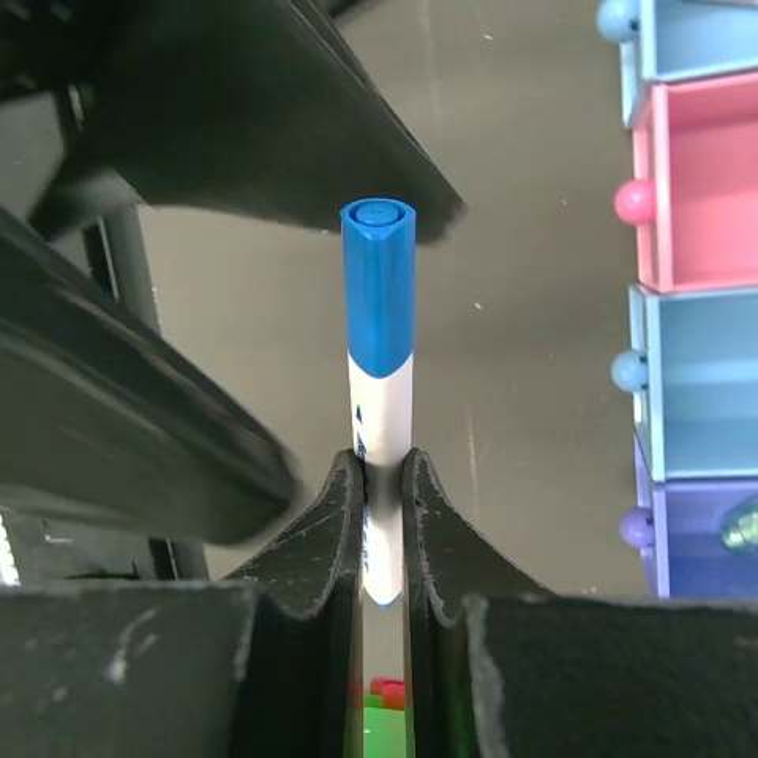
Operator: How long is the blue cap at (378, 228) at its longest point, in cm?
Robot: 3.2 centimeters.
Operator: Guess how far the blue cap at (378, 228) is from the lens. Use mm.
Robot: 99 millimeters.
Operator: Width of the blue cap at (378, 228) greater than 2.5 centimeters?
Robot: No.
